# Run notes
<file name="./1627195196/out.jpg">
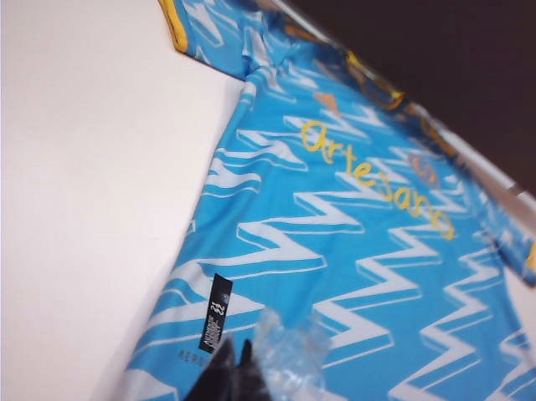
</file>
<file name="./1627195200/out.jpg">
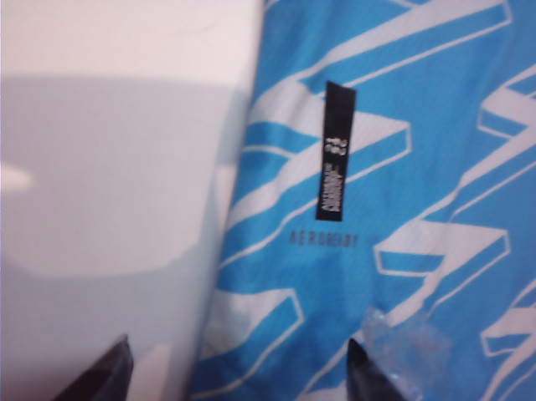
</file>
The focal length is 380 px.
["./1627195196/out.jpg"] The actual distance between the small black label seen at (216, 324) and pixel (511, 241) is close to 60.6 cm.
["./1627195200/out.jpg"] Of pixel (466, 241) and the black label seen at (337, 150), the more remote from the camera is pixel (466, 241).
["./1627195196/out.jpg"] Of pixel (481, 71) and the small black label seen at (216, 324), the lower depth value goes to the small black label seen at (216, 324).
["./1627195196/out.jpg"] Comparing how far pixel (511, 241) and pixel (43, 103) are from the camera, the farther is pixel (511, 241).
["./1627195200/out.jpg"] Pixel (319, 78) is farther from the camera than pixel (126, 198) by 2.1 cm.
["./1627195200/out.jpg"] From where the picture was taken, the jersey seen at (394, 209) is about 15.9 cm away.
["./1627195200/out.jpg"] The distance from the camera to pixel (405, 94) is 15.8 cm.
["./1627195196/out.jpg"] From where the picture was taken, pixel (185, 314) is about 23.5 cm away.
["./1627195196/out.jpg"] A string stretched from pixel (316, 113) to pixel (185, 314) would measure 34.3 cm.
